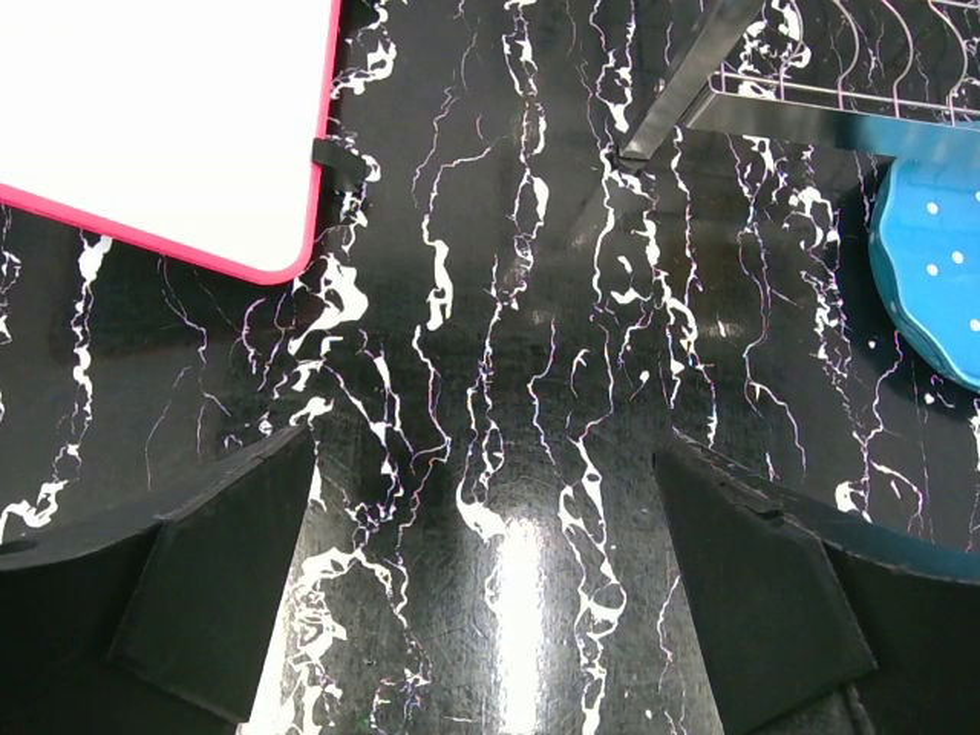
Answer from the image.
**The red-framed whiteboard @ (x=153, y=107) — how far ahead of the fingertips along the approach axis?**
Approximately 163 millimeters.

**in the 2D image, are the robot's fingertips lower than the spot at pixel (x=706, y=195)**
Yes.

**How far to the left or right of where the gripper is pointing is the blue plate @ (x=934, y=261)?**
Right by 285 millimeters.

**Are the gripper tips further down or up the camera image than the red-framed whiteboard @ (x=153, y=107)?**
Down.

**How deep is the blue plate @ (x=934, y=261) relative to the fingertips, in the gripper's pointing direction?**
Approximately 221 millimeters.

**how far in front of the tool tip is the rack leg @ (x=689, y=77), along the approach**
Approximately 219 millimeters.

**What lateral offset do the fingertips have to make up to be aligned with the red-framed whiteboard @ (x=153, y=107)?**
Left by 141 millimeters.

